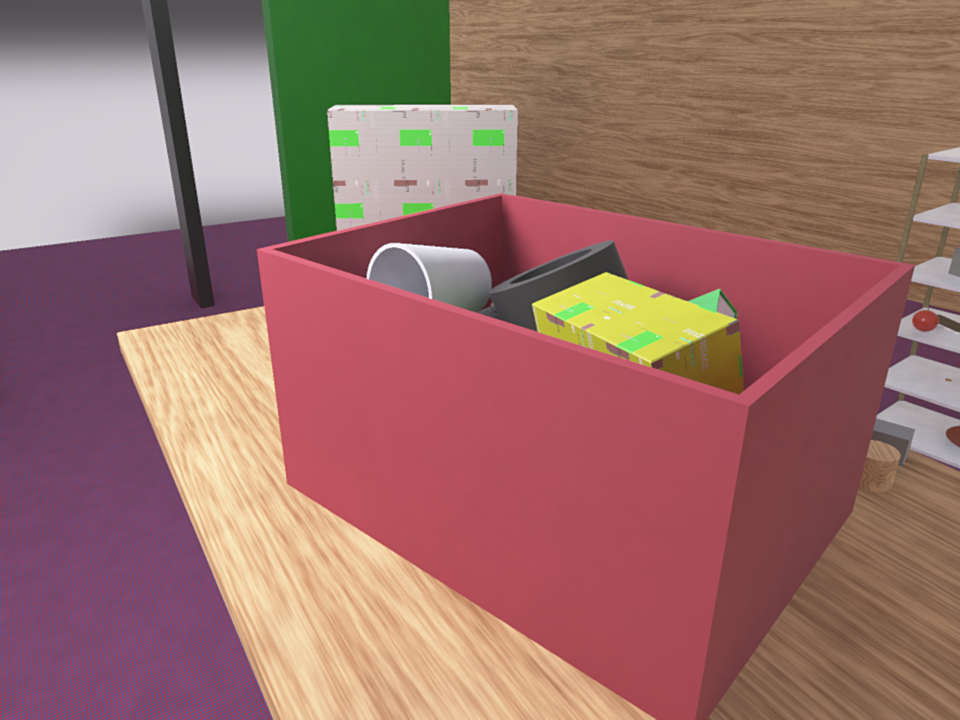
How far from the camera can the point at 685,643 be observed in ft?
1.32

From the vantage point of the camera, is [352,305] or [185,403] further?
[185,403]

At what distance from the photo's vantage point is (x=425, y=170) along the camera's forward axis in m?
0.79

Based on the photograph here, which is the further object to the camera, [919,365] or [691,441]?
[919,365]

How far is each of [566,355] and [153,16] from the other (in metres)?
3.12

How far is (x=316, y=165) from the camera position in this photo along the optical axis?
2.21 m

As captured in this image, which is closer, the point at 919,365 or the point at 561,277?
the point at 561,277

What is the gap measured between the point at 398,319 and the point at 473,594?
0.674ft

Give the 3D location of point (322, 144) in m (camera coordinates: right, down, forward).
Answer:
(-0.477, -0.653, 2.201)

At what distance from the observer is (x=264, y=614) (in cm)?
51.4

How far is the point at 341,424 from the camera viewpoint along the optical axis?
570 millimetres

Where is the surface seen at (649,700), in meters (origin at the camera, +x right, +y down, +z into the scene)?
(0.101, 0.204, 0.435)

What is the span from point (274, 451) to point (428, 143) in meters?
0.36

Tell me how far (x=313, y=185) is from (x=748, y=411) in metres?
2.08

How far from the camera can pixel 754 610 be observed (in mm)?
451

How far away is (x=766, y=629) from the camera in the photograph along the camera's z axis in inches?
19.42

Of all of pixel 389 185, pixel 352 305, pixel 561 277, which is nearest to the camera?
pixel 352 305

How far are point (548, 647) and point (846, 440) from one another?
0.26 m

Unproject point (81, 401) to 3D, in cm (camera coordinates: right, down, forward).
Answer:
(-138.0, 14.4, 251.4)

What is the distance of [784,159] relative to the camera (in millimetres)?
3791

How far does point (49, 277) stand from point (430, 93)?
2.59m

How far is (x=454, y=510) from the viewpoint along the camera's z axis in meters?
0.51

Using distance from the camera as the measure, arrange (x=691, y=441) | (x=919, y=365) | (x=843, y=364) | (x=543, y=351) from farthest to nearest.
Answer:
(x=919, y=365) > (x=843, y=364) > (x=543, y=351) > (x=691, y=441)
